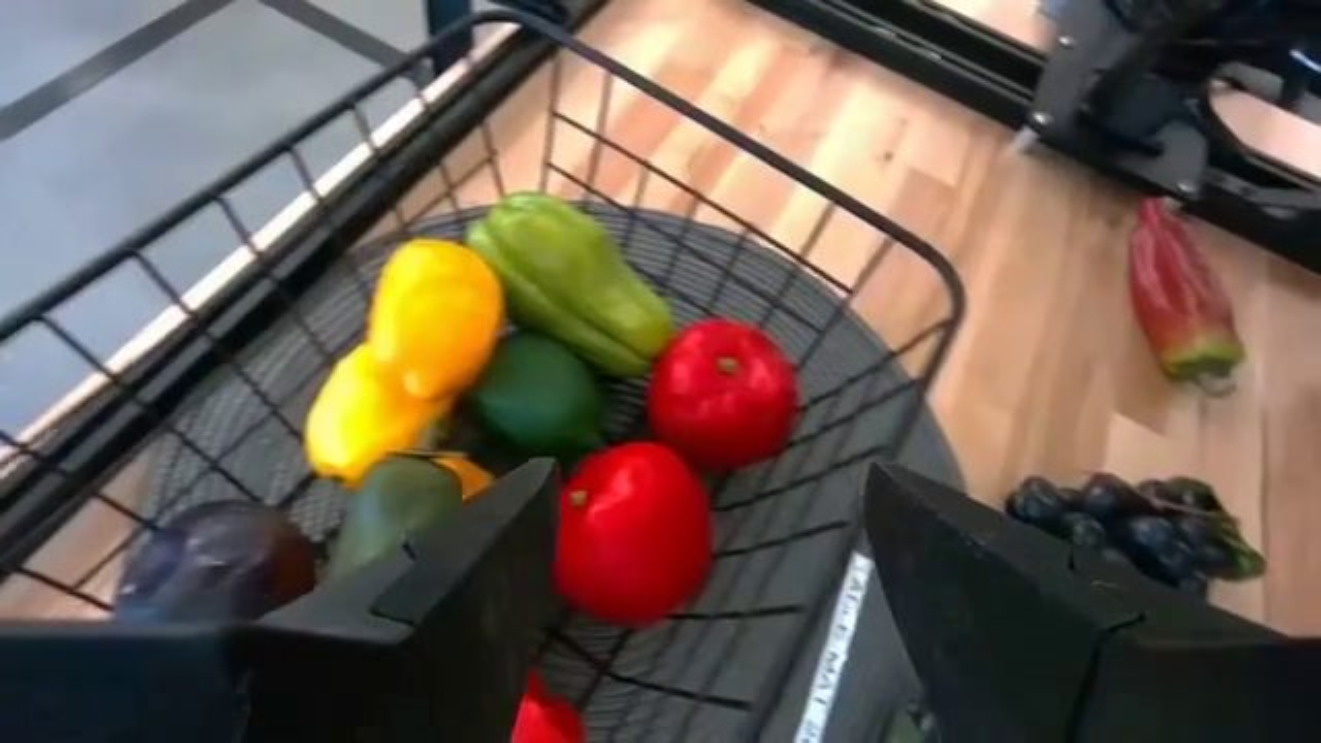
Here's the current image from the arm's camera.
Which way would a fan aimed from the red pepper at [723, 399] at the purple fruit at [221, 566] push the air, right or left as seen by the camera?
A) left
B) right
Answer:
A)
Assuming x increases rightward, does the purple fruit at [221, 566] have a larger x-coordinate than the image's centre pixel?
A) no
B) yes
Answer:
A)
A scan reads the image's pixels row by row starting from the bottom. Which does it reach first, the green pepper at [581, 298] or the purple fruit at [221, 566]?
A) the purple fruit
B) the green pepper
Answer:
A)
